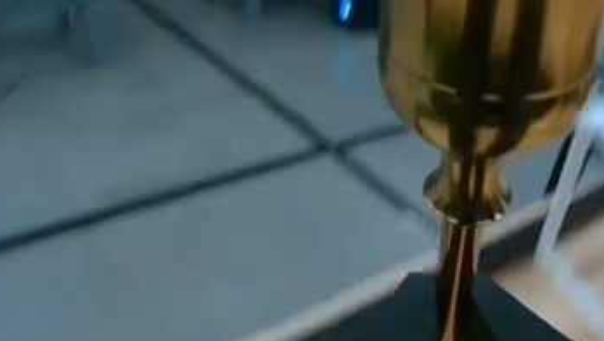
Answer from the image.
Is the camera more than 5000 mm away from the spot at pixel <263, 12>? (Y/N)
N

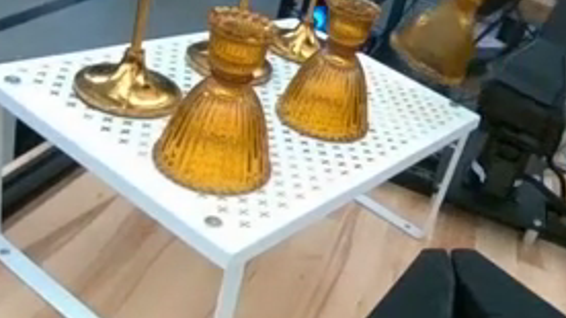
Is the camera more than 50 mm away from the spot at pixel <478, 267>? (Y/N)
Y

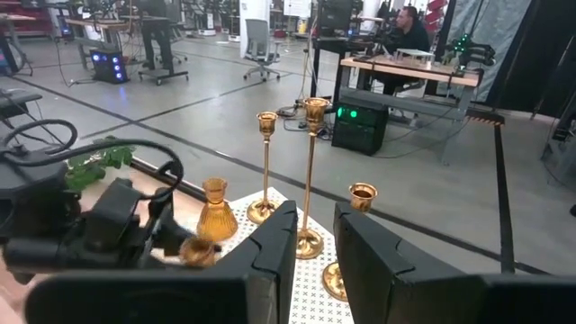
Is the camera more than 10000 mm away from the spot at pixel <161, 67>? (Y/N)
N

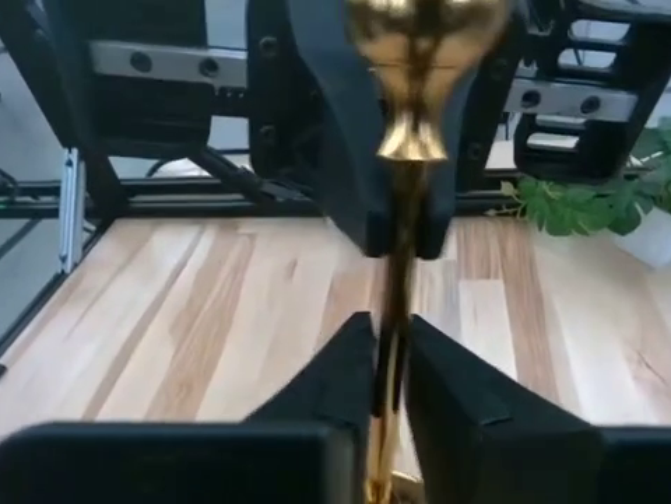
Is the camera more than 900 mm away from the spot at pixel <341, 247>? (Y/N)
N

